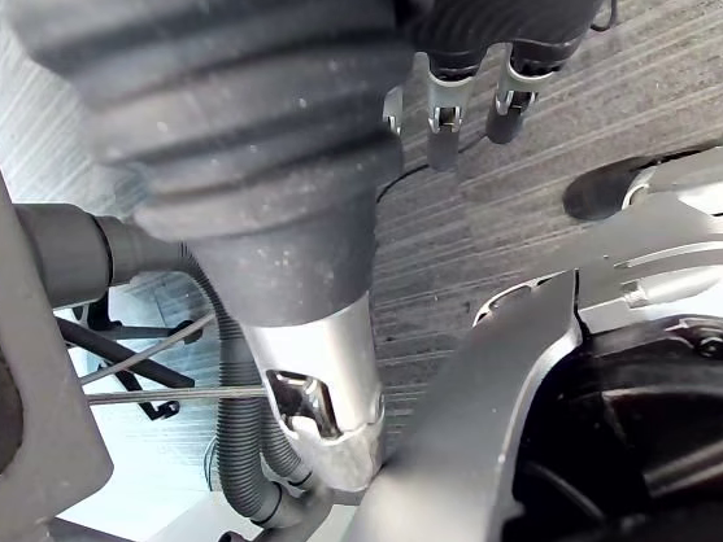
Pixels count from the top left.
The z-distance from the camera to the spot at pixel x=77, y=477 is 24.5cm.
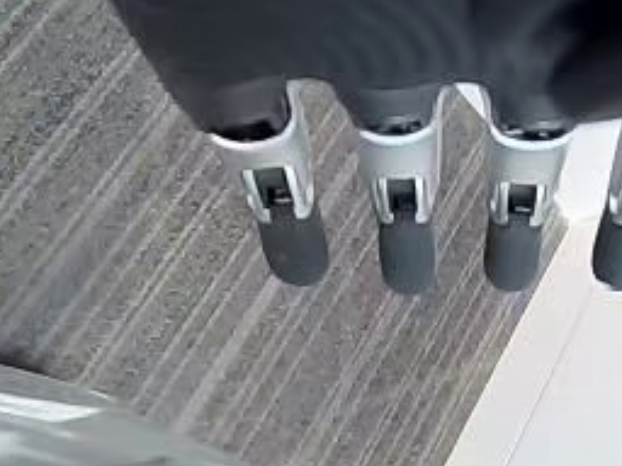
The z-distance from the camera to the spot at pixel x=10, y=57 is 60.7cm.
